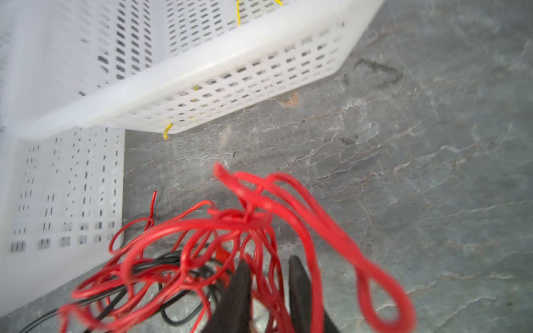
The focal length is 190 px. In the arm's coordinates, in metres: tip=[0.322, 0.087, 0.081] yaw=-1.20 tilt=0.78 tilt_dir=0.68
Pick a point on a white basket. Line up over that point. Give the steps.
White basket: pixel (87, 44)
Where the gripper would land: (290, 245)
Error right in the picture: about -0.158 m
Error up in the picture: about 0.159 m
Picture right, in the arm's axes = (cos(yaw), sin(yaw)) = (cos(-1.20), sin(-1.20)) = (0.362, -0.932)
Picture up, in the arm's axes = (-sin(yaw), cos(yaw)) = (0.932, 0.362)
Move = error right * picture right + error up * picture up = -0.158 * (0.362, -0.932) + 0.159 * (0.932, 0.362) = (0.091, 0.205) m
Goal = tip + move = (0.322, 0.087) + (0.091, 0.205) = (0.413, 0.292) m
Distance to move = sqrt(0.091^2 + 0.205^2) = 0.224 m
Lined up before moving (within 0.02 m)? 0.224 >= 0.02, so no
